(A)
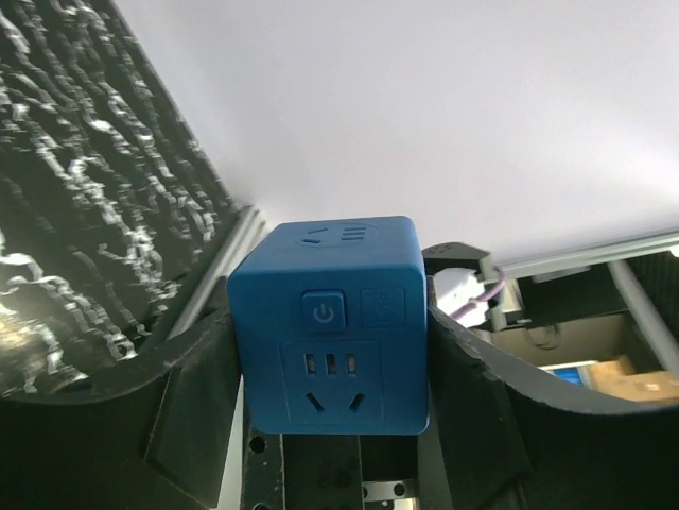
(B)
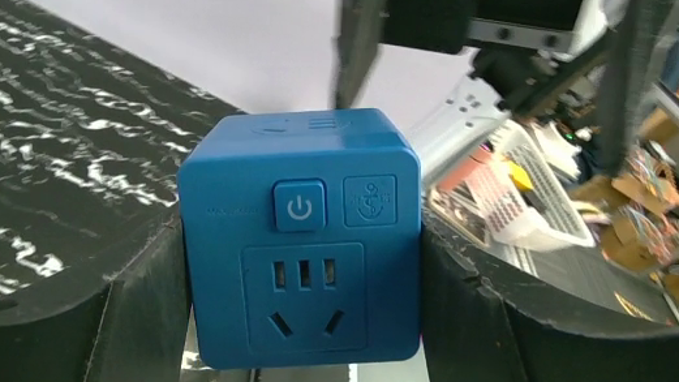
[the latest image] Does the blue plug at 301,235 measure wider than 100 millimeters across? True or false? false
